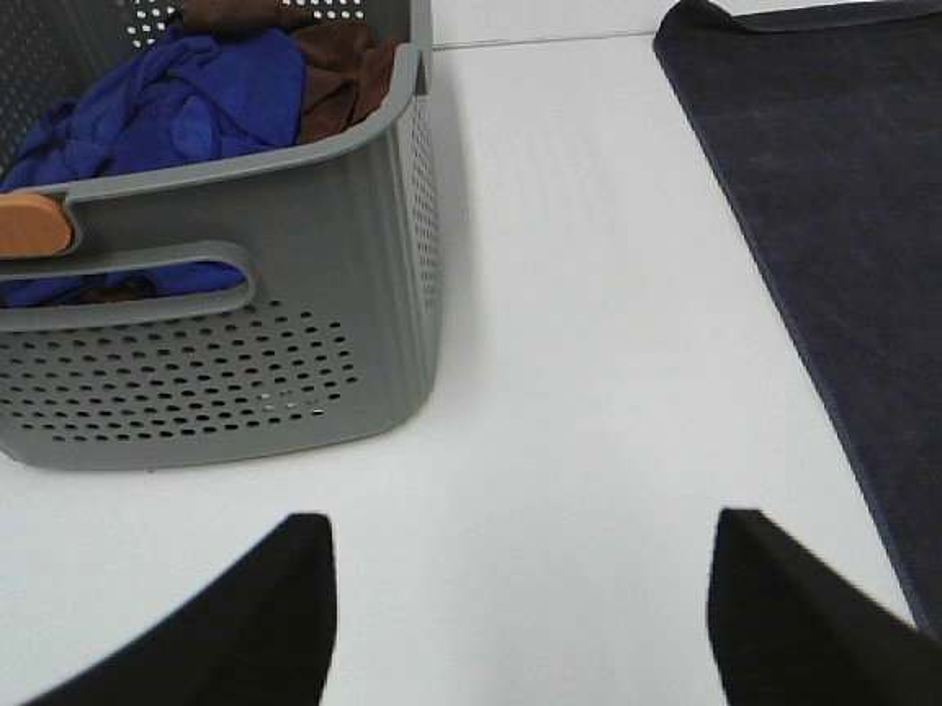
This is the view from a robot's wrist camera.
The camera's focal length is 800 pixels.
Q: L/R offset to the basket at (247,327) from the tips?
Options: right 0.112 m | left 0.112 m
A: left 0.112 m
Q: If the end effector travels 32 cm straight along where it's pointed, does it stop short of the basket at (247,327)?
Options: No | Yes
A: No
